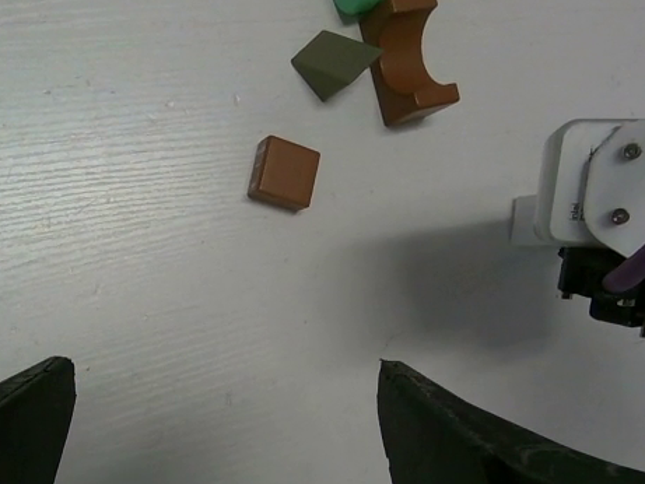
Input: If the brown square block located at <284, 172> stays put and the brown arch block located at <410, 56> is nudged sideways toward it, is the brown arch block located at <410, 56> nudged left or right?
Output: left
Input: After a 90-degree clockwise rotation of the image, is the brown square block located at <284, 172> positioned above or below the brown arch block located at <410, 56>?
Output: above
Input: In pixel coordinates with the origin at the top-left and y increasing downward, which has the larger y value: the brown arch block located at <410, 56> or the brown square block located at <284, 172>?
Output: the brown square block
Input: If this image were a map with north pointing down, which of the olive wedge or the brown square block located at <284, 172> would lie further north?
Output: the brown square block
